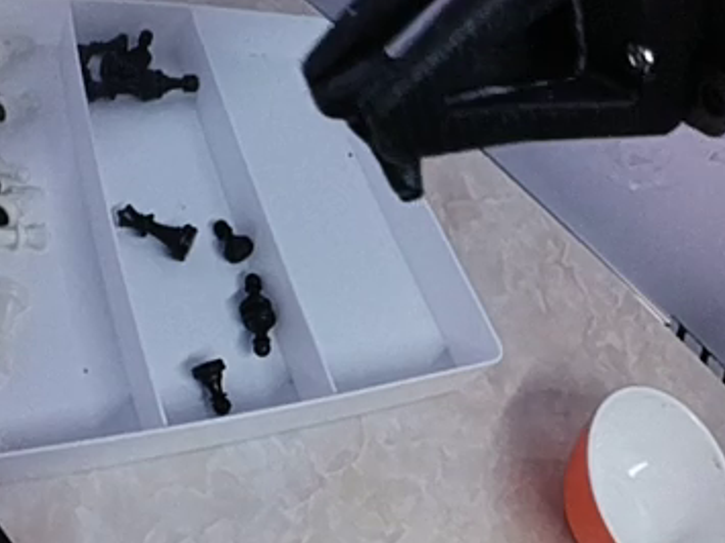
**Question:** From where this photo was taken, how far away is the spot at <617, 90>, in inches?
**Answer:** 6.0

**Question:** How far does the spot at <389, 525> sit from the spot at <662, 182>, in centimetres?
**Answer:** 38.1

